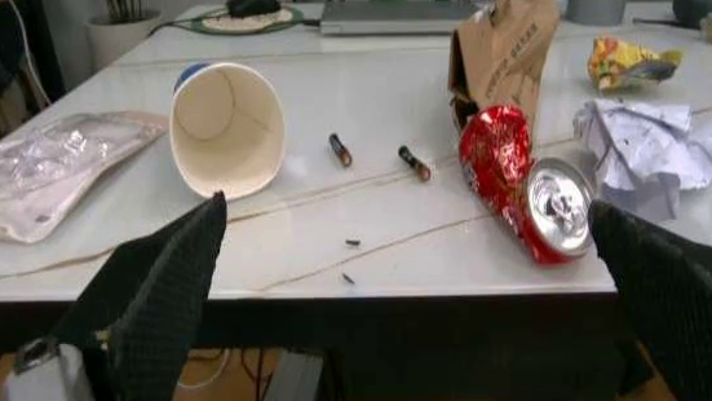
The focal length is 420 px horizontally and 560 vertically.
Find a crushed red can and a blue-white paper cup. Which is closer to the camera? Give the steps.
Crushed red can: at (527, 181), depth ≈ 28.0 cm
Blue-white paper cup: at (226, 128), depth ≈ 35.8 cm
Comparison: 28.0 < 35.8
Answer: crushed red can
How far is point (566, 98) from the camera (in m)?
0.508
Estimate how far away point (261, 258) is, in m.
0.288
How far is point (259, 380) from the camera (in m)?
1.200
